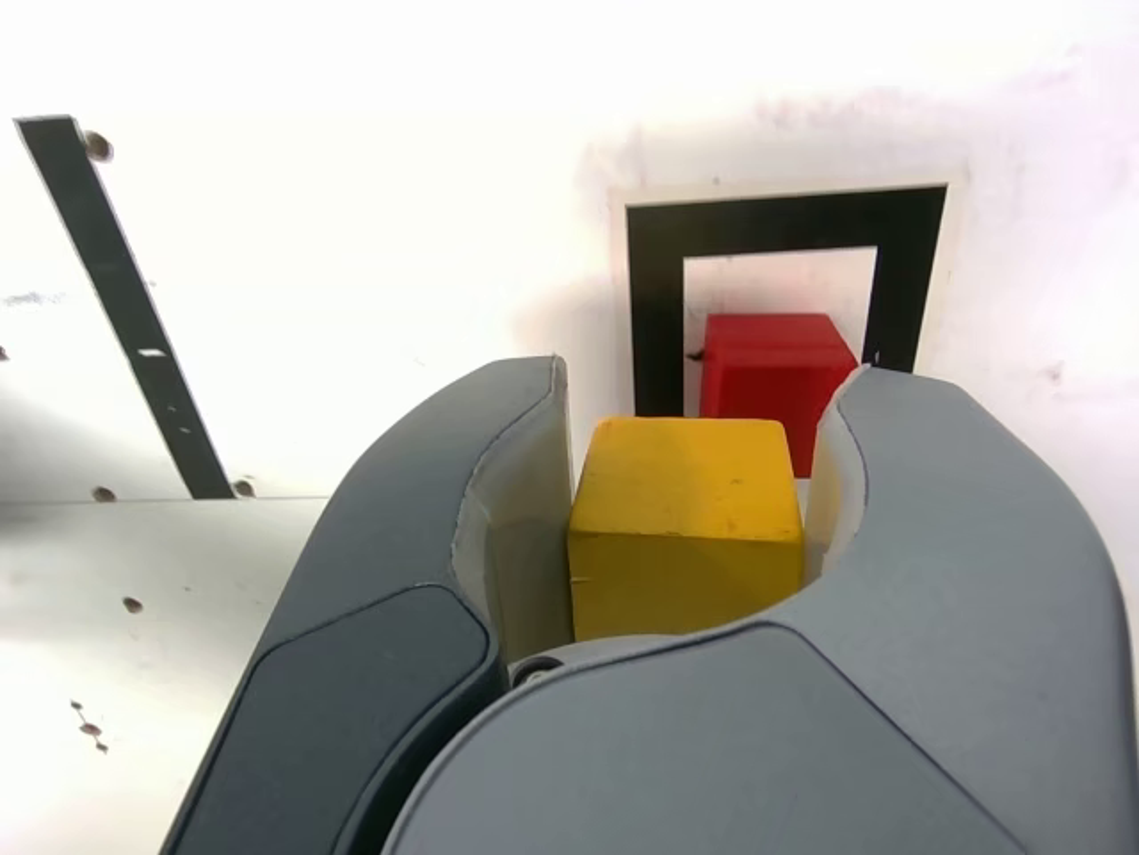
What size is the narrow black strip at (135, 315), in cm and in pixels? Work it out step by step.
Actual size: about 14.8 cm
Opposite edges: (43, 118), (220, 497)
Apparent size = sqrt((220 - 43)^2 + (497 - 118)^2) = 418 px
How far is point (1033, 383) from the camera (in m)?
0.241
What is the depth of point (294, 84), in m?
0.207
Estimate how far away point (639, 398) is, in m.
0.255
